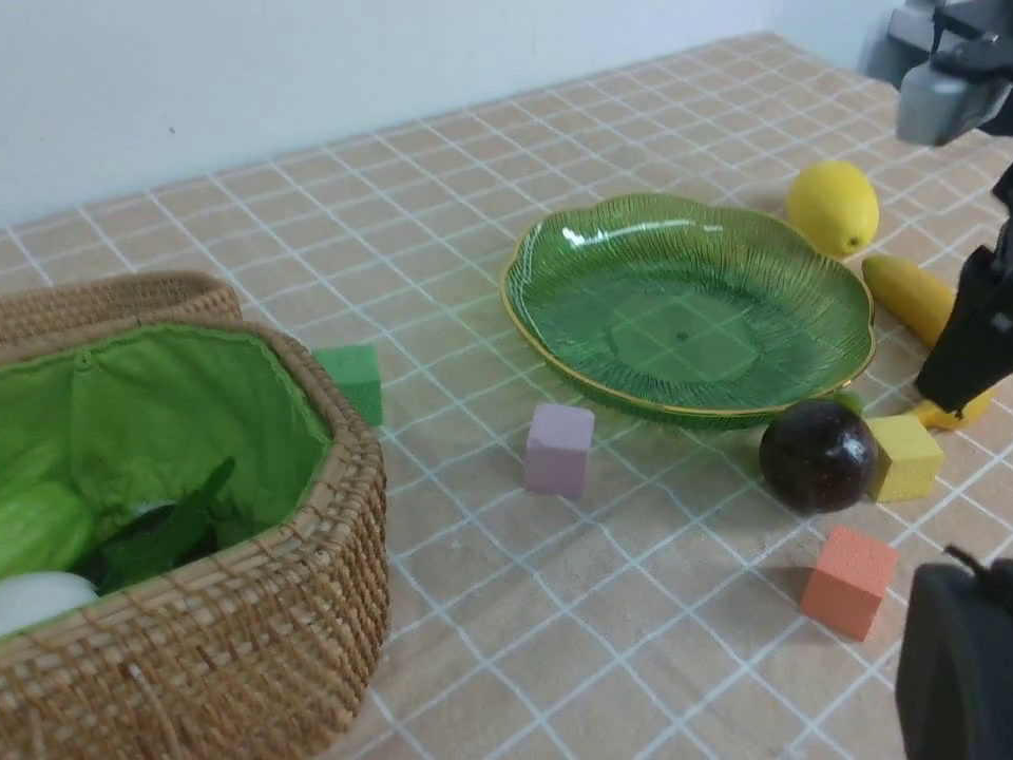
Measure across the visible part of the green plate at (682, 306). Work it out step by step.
Actual span: about 23.9 cm
Edge pixels: (502, 276), (876, 348)
Apparent span = sqrt((876 - 502)^2 + (348 - 276)^2) = 381 px
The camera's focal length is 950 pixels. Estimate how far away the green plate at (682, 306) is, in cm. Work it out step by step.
Depth = focal length * actual span / apparent span = 950 * 23.9 / 381 = 59.6 cm
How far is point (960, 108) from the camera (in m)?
0.381
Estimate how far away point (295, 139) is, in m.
0.763
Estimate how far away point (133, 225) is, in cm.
66.9
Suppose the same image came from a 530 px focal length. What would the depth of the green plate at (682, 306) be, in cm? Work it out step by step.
Depth = focal length * actual span / apparent span = 530 * 23.9 / 381 = 33.2 cm
